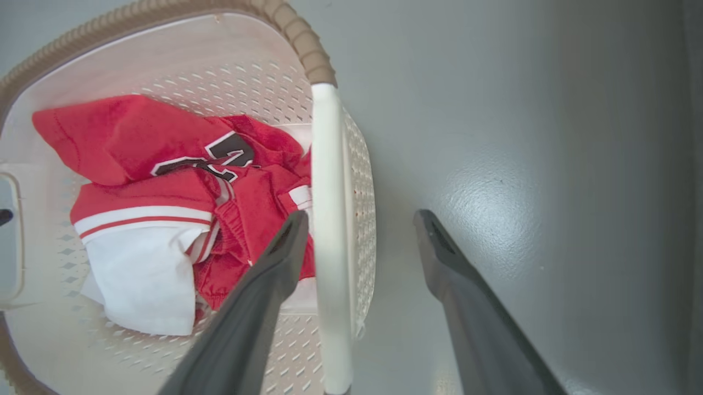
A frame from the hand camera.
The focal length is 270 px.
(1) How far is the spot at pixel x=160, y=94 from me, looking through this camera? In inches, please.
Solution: 7.3in
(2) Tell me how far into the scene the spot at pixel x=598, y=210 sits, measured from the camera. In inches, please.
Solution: 7.1in
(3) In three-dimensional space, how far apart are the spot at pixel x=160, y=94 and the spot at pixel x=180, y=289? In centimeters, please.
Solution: 15.4cm
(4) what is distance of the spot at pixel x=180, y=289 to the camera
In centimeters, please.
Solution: 22.0cm
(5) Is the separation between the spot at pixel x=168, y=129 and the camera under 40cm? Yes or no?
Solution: Yes
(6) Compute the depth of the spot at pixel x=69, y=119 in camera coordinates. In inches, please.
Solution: 6.8in
